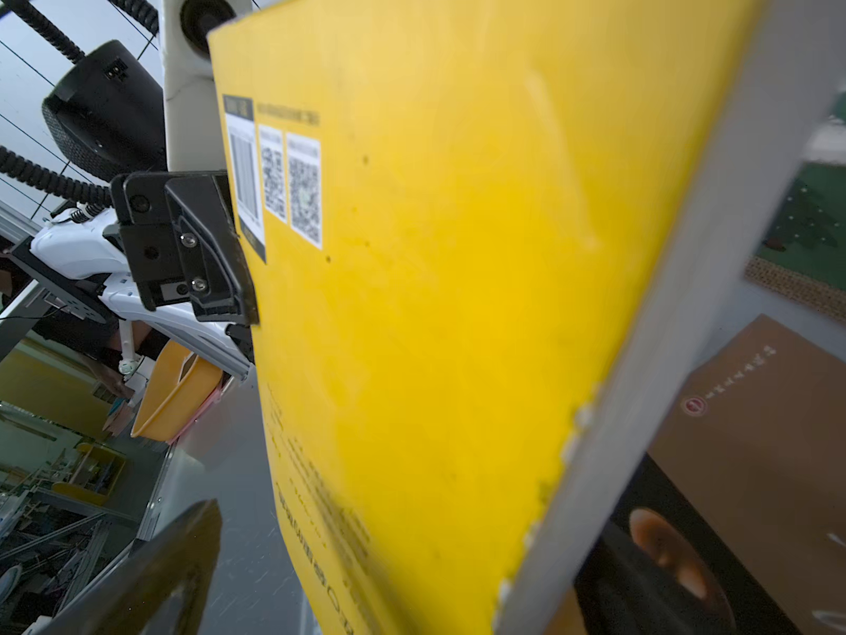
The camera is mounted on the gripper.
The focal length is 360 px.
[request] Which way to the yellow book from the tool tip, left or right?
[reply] right
